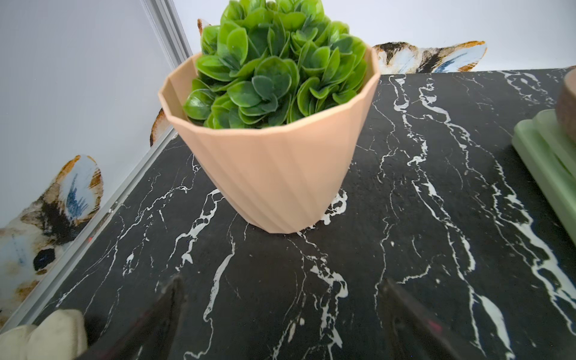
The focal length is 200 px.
shift to point the fingers at the potted plant at x=268, y=118 - 0.8 cm to the left, 6.2 cm up
the potted plant at x=268, y=118 distance from lens - 12.2 cm
